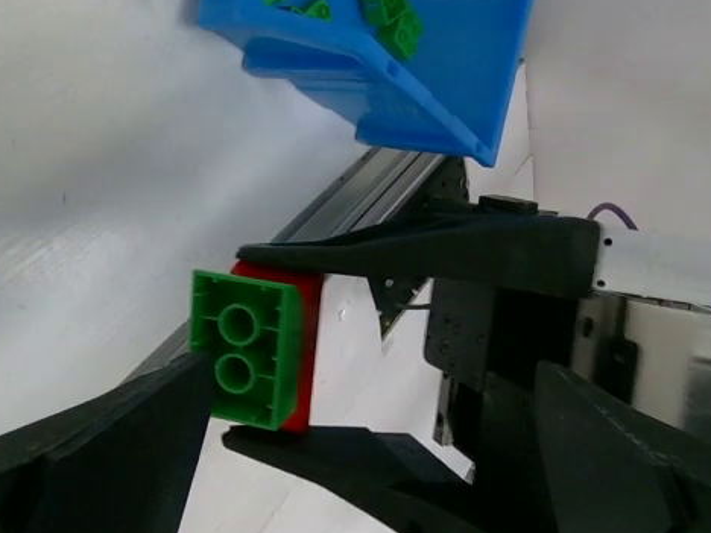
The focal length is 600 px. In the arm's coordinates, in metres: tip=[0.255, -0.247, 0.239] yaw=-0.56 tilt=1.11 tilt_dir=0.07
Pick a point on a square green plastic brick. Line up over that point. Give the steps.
Square green plastic brick: pixel (246, 321)
Going straight down, the gripper lands at: (182, 318)
Error right in the picture ≈ 0.015 m
Error up in the picture ≈ -0.003 m
Picture right, in the arm's axes = (cos(yaw), sin(yaw)) = (cos(-0.56), sin(-0.56)) = (0.847, -0.531)
Picture up, in the arm's axes = (-sin(yaw), cos(yaw)) = (0.531, 0.847)
Move = error right · picture right + error up · picture up = 0.015 · (0.847, -0.531) + (-0.003) · (0.531, 0.847) = (0.011, -0.011) m
Goal = tip + move = (0.255, -0.247) + (0.011, -0.011) = (0.266, -0.258) m
Length of the move = √(0.011² + (-0.011)²) = 0.016 m
Lined up already (within 0.02 m)? 0.016 < 0.02, so yes
